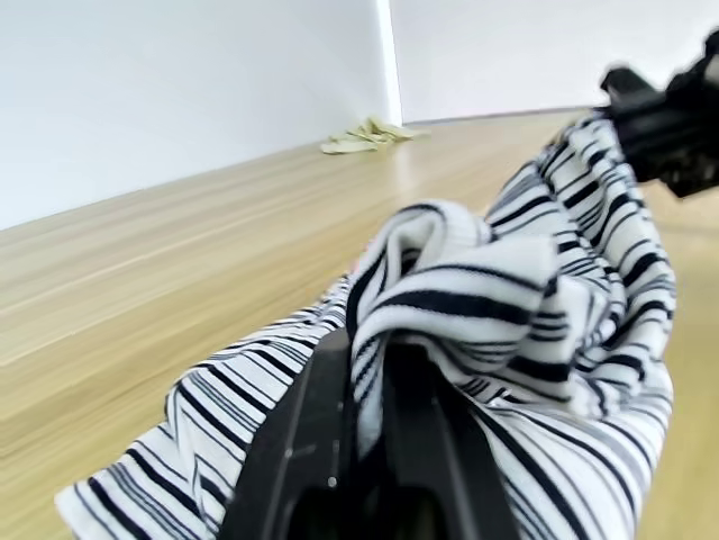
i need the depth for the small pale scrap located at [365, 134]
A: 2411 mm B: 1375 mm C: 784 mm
C
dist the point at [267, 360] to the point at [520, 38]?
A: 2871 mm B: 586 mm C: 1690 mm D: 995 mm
D
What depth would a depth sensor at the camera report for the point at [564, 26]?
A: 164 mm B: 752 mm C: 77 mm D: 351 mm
B
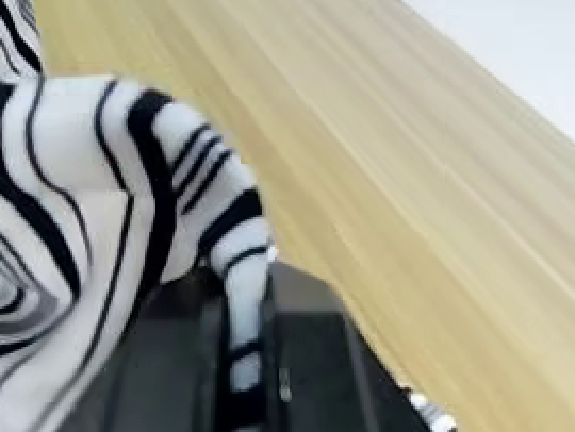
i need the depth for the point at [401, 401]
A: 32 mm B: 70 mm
B
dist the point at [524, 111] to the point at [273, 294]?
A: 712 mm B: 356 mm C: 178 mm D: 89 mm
A
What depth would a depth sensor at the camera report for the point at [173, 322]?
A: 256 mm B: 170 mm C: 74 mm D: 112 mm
C
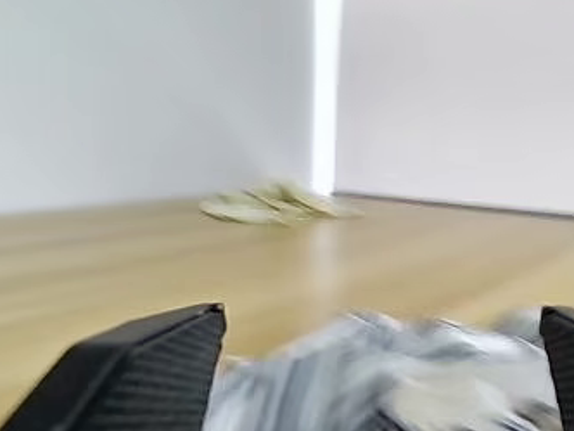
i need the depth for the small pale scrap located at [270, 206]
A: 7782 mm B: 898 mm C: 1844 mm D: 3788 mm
B
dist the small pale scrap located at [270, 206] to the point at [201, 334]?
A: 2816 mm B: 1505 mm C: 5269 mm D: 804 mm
D
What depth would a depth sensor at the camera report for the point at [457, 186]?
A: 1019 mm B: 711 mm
A
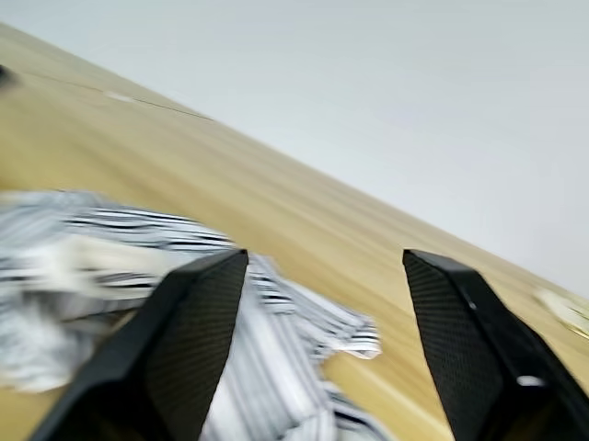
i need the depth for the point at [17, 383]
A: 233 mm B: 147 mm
B
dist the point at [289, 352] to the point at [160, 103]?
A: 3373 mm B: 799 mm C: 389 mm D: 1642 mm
B
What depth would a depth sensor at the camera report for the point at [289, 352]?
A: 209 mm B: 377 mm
A
